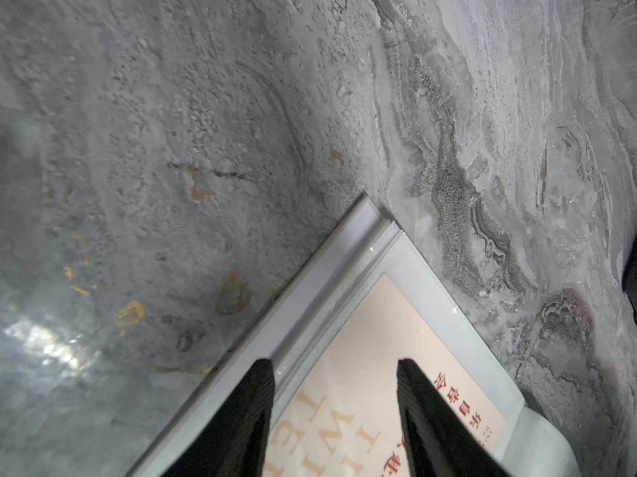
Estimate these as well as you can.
(1) Camera distance of the spot at pixel (57,425)? In millimeters, please. Return JSON.
Solution: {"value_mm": 93}
(2) Camera distance of the spot at pixel (492,155)? In millimeters, please. Return JSON.
Solution: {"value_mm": 176}
(3) Camera distance of the spot at pixel (74,20)? In millimeters, please. Return JSON.
Solution: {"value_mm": 88}
